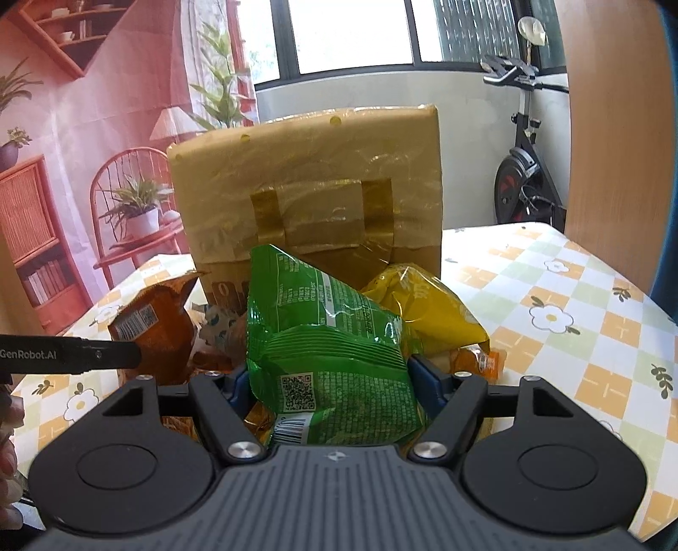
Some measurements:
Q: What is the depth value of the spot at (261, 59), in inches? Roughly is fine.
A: 59 inches
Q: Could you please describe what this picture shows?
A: A gripper is holding a shiny packet in front of a large golden-brown bag and other packets on a table with a patterned cloth, with an exercise bike and a room-scene backdrop behind.
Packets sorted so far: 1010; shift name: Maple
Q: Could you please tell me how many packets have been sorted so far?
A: 1010 packets
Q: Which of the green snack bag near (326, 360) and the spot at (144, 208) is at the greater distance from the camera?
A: the spot at (144, 208)
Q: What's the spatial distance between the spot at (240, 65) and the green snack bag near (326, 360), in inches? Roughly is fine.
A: 64 inches
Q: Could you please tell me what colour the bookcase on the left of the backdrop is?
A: Red or reddish-pink
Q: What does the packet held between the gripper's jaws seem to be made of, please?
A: Shiny plastic film
